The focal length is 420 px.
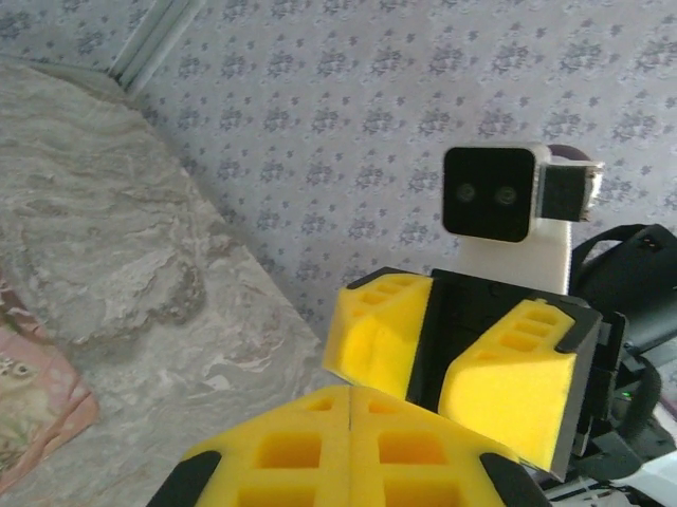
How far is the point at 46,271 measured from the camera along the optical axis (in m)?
0.419

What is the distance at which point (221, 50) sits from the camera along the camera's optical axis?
0.694 metres

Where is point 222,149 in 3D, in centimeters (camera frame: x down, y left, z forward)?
(-18.8, 21.7, 74.1)

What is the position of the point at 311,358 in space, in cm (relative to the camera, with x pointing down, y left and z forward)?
(16.8, 5.2, 66.6)

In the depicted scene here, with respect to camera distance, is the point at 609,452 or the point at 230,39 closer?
the point at 609,452

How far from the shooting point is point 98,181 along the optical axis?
21.30 inches

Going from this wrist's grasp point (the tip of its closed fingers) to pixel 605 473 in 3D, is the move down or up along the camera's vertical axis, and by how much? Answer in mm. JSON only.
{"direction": "down", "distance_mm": 102}

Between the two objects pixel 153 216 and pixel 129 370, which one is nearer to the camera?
pixel 129 370

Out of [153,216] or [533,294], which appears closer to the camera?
[533,294]

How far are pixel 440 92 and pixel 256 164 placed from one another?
12.95 inches

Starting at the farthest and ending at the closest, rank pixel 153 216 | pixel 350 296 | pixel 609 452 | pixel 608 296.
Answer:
pixel 153 216
pixel 609 452
pixel 608 296
pixel 350 296

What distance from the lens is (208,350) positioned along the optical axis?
1.705ft

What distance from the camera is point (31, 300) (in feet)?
1.288

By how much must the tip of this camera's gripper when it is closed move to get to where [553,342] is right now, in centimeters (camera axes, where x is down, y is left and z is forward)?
(-0.8, -6.4, 3.5)

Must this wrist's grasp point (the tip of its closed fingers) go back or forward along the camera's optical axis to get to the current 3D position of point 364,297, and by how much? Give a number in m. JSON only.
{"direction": "forward", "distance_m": 0.070}

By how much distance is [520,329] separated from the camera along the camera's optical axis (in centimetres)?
14.0

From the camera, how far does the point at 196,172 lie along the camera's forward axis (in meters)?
0.770

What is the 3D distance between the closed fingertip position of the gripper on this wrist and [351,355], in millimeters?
44

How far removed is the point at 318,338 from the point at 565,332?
66.9 cm

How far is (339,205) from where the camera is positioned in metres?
0.701

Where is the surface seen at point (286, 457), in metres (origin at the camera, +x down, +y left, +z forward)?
(0.036, 0.010, 0.072)

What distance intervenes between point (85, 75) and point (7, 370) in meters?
0.558

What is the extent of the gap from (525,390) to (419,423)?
0.191ft

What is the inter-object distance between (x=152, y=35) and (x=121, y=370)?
0.572 metres

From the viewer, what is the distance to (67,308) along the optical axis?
41.3cm

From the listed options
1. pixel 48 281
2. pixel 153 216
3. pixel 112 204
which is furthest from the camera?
pixel 153 216

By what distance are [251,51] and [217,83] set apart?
8.4 centimetres
